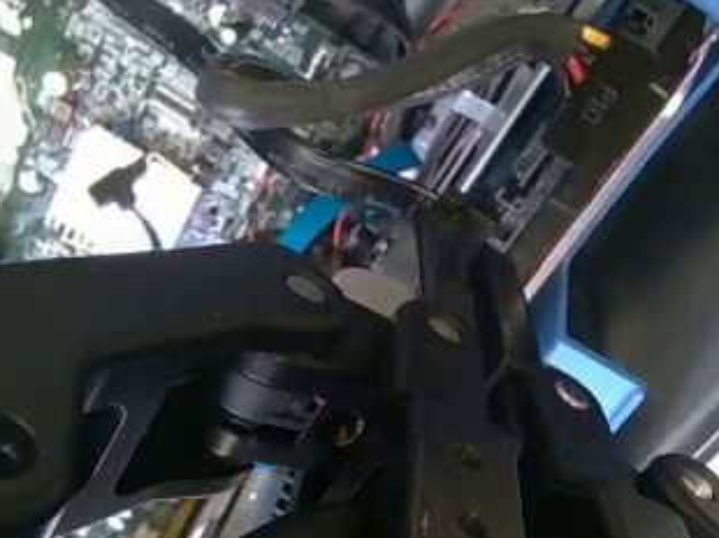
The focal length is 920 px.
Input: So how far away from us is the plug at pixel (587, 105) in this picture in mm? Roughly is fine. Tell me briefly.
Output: Somewhere near 158 millimeters.
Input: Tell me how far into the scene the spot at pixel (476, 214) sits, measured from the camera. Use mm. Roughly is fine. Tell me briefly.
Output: 163 millimeters from the camera.
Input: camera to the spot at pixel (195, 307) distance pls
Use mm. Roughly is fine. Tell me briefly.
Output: Its depth is about 100 millimeters.
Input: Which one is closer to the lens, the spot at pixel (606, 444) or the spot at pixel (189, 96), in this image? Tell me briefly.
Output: The nearer one is the spot at pixel (606, 444).
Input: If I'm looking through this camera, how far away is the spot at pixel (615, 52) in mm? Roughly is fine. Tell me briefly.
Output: I'd estimate 152 millimeters.
